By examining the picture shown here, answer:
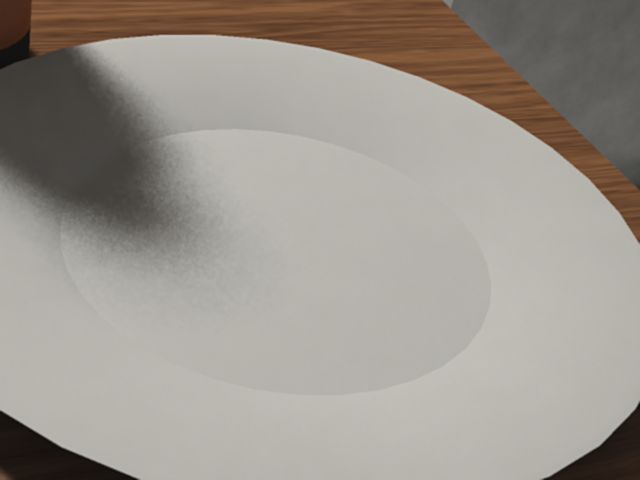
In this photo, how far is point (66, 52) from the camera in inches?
16.08

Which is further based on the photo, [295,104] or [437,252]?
[295,104]

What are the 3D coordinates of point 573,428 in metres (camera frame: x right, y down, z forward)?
(0.065, 0.049, 0.299)

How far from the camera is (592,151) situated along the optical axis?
454mm

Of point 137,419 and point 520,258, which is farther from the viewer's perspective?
point 520,258

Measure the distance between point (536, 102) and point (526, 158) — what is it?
0.249 ft

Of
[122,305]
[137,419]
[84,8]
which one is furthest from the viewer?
[84,8]

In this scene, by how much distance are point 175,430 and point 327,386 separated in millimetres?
50

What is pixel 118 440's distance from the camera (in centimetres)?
26.7

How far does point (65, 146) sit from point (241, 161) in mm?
59

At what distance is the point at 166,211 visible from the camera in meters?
0.361

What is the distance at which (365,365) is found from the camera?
1.049 feet

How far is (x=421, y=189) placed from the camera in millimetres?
399

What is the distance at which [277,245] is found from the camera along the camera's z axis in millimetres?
357

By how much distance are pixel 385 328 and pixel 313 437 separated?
5.9 cm

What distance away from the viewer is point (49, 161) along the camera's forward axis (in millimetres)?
365

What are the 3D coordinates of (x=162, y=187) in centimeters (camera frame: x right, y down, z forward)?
(-5.0, -1.7, 37.1)
